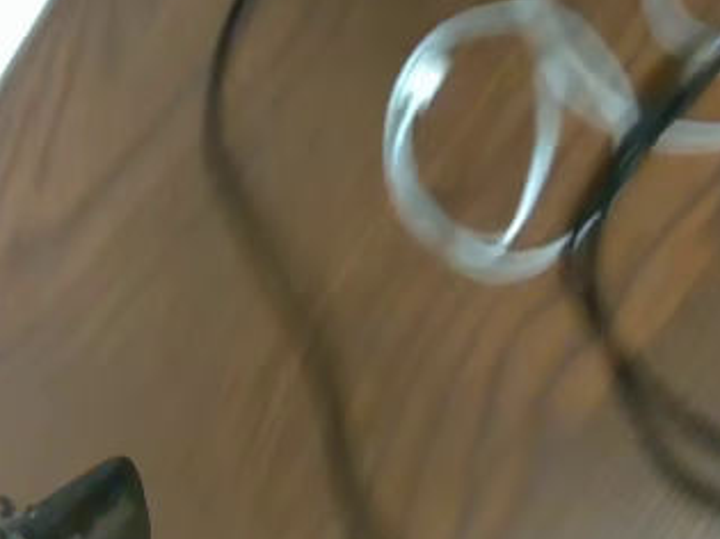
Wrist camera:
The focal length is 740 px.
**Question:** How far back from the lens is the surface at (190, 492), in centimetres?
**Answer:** 36.4 cm

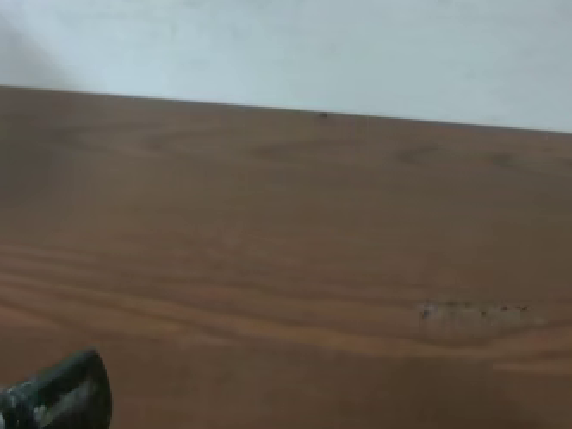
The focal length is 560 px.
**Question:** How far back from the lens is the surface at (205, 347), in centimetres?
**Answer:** 33.2 cm

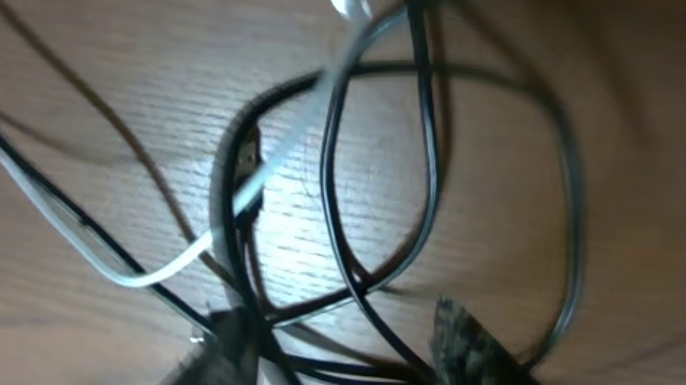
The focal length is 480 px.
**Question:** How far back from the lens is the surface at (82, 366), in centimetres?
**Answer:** 24.5 cm

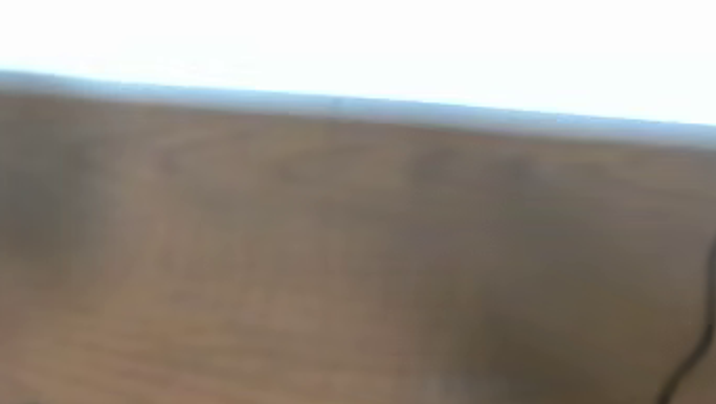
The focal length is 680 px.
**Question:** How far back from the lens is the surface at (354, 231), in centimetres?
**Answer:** 60.8 cm

